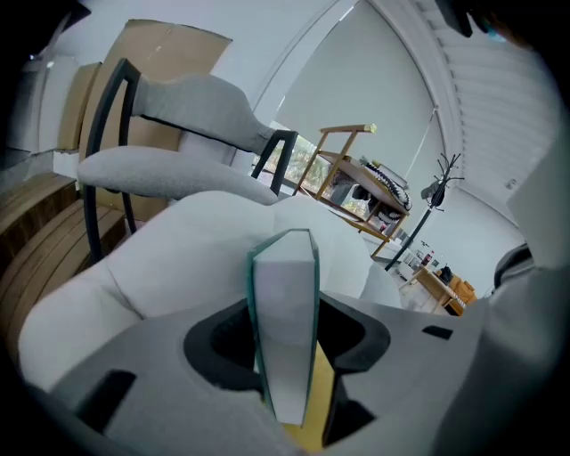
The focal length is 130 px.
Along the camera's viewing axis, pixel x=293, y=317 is 0.064 metres out.
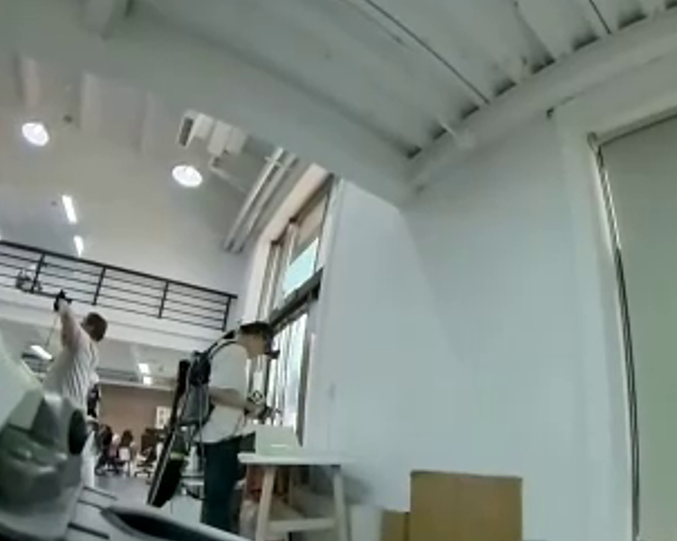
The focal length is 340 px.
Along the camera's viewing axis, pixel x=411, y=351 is 1.778 metres out.
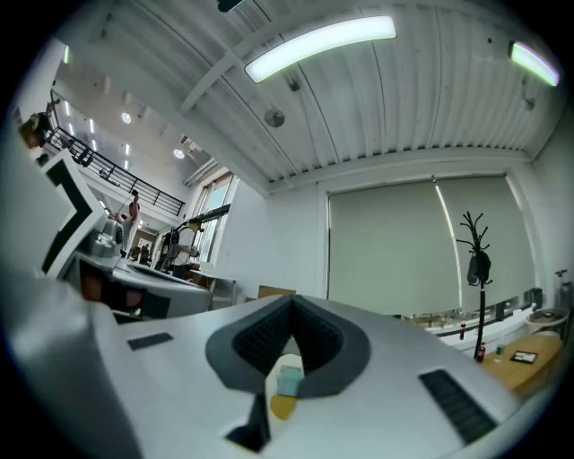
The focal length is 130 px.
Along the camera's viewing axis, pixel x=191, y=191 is 5.948 metres out.
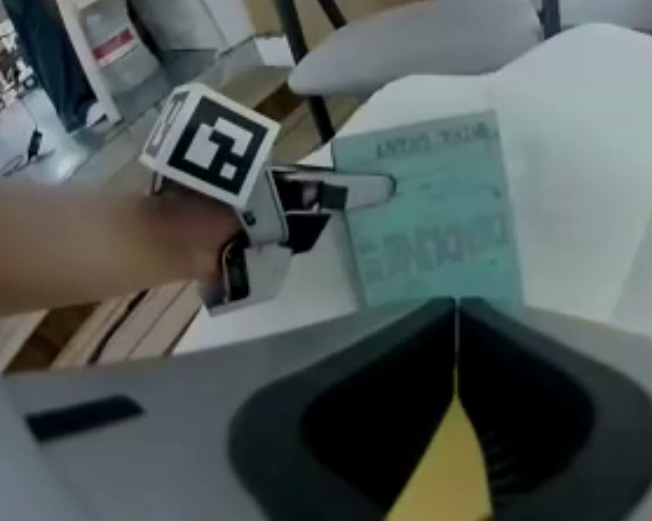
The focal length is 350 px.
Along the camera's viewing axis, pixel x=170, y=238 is 0.274 metres out.
